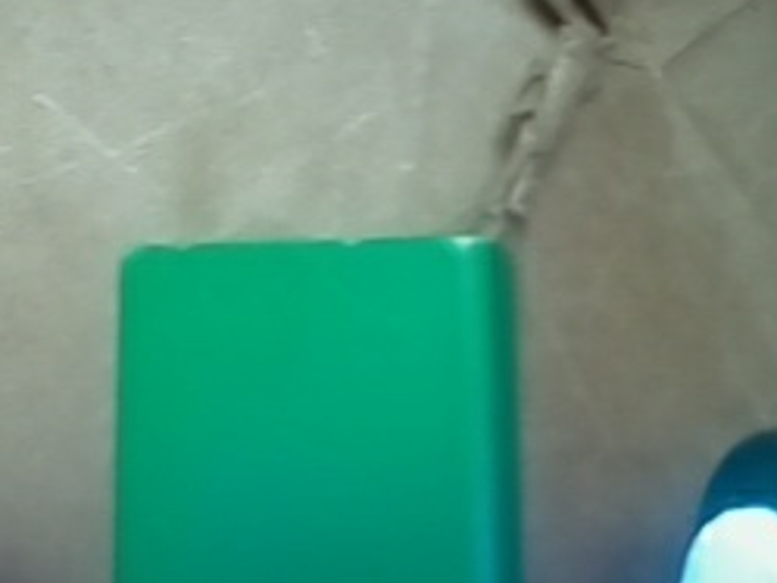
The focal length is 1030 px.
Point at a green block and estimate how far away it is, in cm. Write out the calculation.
Location: (319, 578)
Endpoints: (117, 576), (519, 576)
Size in pixels = 519 - 117 = 402 px
Actual size ≈ 2.9 cm
Depth = focal length · actual size / size in pixels = 1030 · 2.9 / 402 = 7.4 cm
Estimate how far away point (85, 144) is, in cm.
9.6
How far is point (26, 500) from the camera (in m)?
0.09
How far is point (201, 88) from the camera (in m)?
0.10
